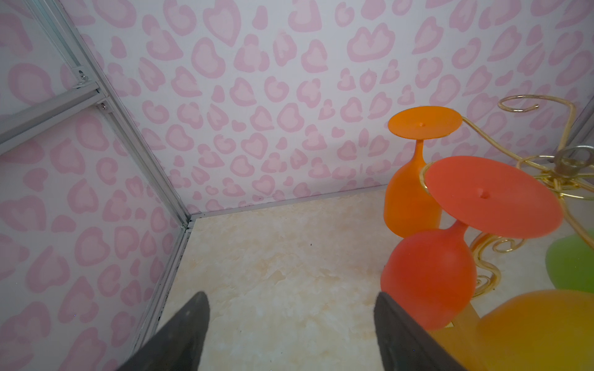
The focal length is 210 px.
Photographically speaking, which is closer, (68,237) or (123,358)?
(68,237)

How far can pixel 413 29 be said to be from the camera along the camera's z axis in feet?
1.45

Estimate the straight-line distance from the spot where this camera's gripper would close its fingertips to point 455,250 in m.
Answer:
0.18

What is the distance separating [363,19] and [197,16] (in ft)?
1.10

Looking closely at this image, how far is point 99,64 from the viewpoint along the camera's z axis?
1.462 ft

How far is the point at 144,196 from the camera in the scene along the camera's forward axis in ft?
1.87

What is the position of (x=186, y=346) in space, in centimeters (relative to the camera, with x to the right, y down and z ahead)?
(-3.7, 5.5, 7.5)

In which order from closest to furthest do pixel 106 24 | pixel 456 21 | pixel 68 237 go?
pixel 68 237
pixel 106 24
pixel 456 21

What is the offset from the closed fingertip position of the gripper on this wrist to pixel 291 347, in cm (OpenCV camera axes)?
(0.6, 23.2, 29.3)

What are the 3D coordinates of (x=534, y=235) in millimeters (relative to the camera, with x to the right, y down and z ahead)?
(144, 27, 121)

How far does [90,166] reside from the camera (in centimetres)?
43.6

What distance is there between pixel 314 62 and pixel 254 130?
0.21 m

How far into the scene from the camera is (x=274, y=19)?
0.42 meters

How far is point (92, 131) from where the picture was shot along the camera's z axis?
1.469 ft

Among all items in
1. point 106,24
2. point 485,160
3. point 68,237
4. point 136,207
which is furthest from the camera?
point 136,207

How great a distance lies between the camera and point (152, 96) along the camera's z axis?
49.1 centimetres

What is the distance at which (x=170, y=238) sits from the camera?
0.66 m

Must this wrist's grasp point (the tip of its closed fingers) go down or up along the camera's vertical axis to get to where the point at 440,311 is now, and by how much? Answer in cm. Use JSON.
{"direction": "down", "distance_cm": 6.3}

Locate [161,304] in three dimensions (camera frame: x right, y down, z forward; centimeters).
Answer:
(-31.1, 27.1, 50.7)

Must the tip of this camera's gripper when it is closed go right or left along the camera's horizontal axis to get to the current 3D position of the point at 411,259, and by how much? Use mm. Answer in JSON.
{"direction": "right", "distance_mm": 126}

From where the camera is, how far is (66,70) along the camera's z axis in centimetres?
41.1

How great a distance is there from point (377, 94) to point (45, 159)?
68.5cm

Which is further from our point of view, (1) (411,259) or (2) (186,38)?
(2) (186,38)

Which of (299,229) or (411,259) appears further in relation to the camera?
(299,229)

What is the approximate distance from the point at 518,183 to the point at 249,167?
1.805 feet

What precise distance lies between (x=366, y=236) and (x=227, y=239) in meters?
0.38

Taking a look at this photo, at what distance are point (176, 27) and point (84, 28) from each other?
176 millimetres
